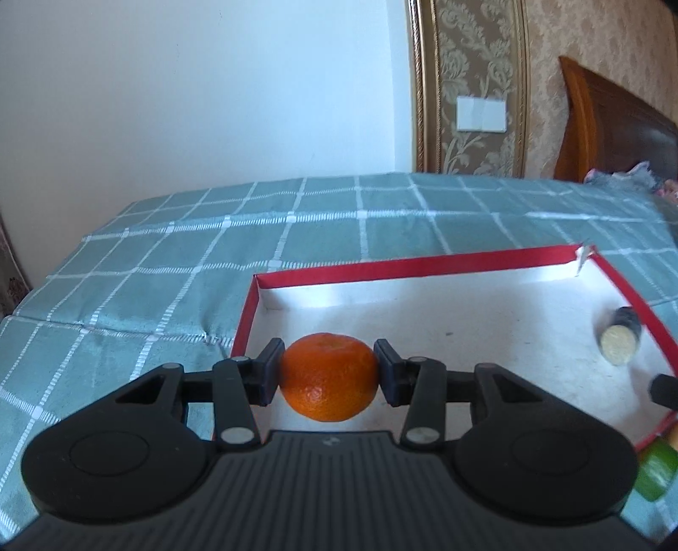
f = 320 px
From the camera, how far is the surface at (429, 125)? Answer: about 68.3 cm
Which is nearest the camera out of the surface at (219, 243) and the surface at (315, 77)? Answer: the surface at (219, 243)
I want to know how far the surface at (248, 382) is from the camera. Answer: about 10.0 cm
Quick check: how far is the surface at (346, 129) from the surface at (219, 243)? Answer: about 51.6 cm
How far is the surface at (266, 81) from me, looking through this camera? Answer: about 63.5 cm
Tell me the distance between the camera and the surface at (562, 417). Answer: about 5.5 cm
Measure how far the surface at (315, 77) and the surface at (248, 382) are from each other. Answer: about 74.3 cm
